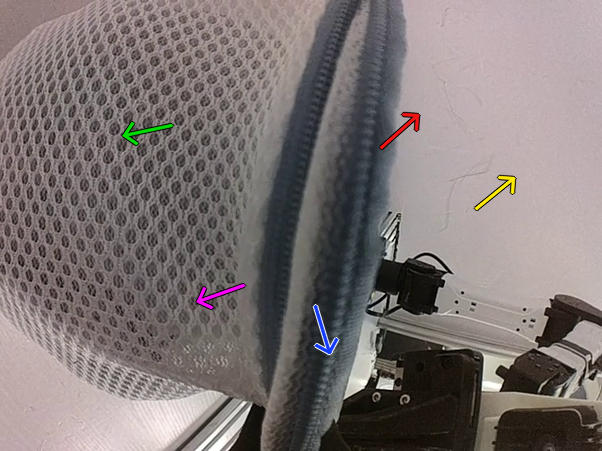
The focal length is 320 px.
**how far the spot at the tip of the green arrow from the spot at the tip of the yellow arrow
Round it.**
0.69 meters

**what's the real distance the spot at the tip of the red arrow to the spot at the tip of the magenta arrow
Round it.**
0.64 meters

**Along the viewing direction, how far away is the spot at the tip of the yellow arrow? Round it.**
0.56 meters

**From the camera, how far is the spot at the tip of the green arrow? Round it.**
0.09 meters

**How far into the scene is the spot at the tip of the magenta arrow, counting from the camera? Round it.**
0.09 meters

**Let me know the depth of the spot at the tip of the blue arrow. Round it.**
0.07 meters

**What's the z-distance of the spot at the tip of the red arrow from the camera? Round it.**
0.62 meters

